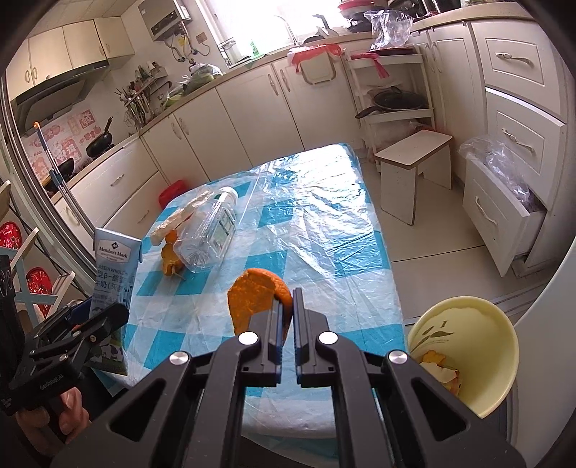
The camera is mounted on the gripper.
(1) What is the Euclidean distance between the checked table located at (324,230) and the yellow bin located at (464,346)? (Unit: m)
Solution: 0.42 m
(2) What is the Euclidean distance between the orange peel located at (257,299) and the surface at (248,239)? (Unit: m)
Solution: 0.20 m
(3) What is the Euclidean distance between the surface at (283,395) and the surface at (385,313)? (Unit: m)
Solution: 0.10 m
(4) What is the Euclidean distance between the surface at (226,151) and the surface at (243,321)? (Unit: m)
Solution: 1.45 m
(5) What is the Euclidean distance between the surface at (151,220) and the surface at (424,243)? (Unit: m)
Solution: 1.65 m
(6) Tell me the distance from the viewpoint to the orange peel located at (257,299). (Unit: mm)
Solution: 115 mm
